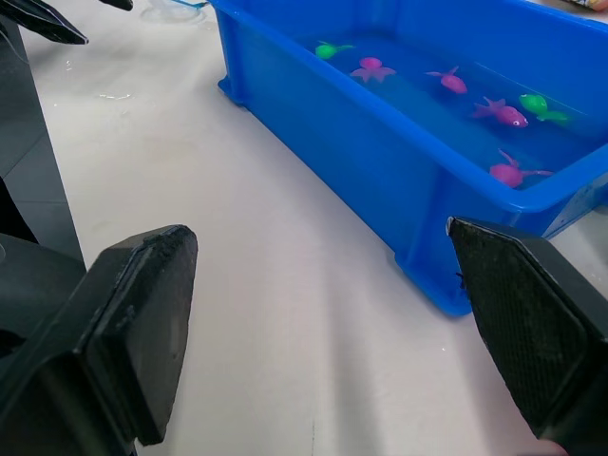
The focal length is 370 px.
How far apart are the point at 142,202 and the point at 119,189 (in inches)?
0.95

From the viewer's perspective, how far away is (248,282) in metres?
0.211

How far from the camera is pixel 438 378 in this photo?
0.573ft

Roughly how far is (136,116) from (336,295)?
24.3 cm

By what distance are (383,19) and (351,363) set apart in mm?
342

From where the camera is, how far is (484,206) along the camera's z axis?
5.82 inches

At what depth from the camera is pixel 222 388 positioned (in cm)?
17.1

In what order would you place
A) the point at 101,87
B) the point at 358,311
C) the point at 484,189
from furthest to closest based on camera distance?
the point at 101,87
the point at 358,311
the point at 484,189

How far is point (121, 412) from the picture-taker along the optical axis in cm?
6.0

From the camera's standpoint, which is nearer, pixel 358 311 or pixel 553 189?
pixel 553 189

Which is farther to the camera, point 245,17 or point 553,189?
point 245,17

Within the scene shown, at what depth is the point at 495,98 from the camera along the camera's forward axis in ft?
0.976

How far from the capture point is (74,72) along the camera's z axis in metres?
0.379

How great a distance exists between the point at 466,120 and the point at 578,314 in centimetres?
25.4

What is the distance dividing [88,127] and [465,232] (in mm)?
324

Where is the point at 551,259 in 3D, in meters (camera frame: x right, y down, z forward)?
(0.044, 0.006, 0.066)

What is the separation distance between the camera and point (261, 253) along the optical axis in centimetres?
22.4

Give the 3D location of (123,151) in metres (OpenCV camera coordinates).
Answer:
(-0.141, -0.058, 0.291)

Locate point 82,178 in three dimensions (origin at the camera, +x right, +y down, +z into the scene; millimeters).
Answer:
(-162, -34, 270)

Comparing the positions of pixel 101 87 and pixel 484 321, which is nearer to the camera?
pixel 484 321

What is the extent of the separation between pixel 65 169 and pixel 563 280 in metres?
0.313

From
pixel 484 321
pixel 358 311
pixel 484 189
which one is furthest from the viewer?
pixel 358 311

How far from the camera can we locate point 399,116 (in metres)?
0.168
